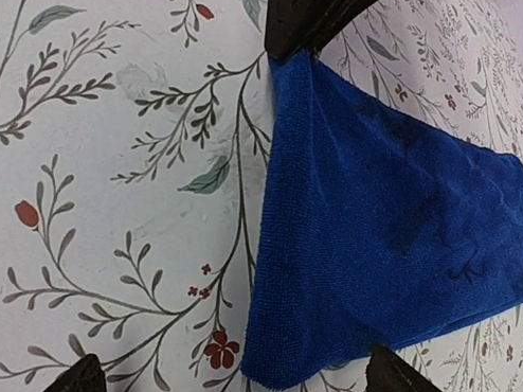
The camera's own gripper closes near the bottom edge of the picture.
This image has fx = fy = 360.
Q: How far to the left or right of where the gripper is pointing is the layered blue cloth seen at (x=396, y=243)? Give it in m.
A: right: 0.089
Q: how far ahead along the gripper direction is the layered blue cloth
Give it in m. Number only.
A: 0.090
